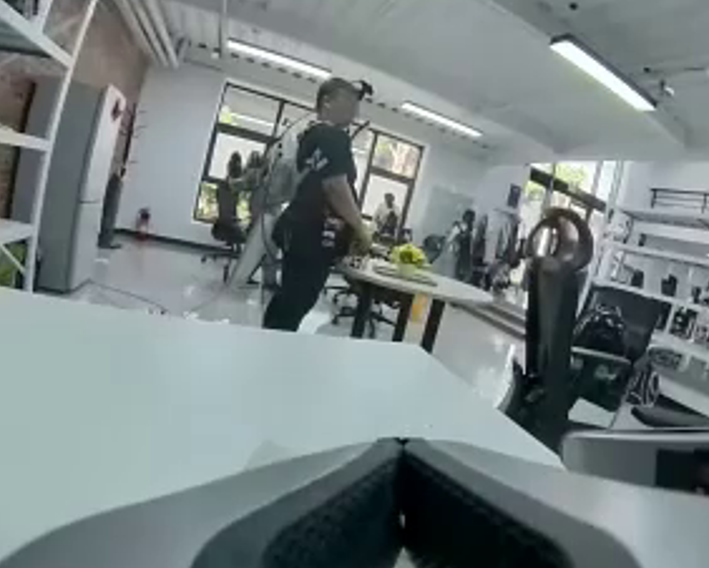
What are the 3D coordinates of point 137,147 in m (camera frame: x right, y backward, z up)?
(-2.935, -4.578, 1.782)

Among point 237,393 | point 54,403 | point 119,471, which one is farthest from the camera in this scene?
point 237,393

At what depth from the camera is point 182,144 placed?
471.4cm

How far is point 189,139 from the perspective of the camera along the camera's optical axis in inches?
185.99

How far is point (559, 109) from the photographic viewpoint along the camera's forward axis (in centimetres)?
376.6

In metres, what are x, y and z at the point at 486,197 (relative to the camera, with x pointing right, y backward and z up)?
(1.724, -4.682, 1.138)

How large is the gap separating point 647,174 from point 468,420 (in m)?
5.39

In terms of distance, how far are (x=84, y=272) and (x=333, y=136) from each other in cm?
235.7

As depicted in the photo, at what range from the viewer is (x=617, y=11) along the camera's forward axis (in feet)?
6.24

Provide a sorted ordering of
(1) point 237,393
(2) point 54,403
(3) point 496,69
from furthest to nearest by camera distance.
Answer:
1. (3) point 496,69
2. (1) point 237,393
3. (2) point 54,403

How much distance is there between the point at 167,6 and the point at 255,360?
4868 mm

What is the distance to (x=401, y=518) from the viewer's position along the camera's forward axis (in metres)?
0.10

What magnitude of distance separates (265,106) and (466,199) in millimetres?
2949

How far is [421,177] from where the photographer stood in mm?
4679

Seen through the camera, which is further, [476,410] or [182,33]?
[182,33]

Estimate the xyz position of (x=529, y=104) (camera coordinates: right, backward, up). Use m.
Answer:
(2.039, -3.887, 2.127)

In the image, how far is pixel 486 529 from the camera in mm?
76

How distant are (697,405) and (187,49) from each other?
23.472 ft

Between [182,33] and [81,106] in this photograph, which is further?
[182,33]

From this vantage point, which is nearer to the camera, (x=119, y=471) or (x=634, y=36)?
(x=119, y=471)

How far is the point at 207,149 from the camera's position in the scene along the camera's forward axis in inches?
188.22

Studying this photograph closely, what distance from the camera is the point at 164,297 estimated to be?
315.5 centimetres

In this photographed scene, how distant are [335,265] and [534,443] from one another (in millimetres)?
1506
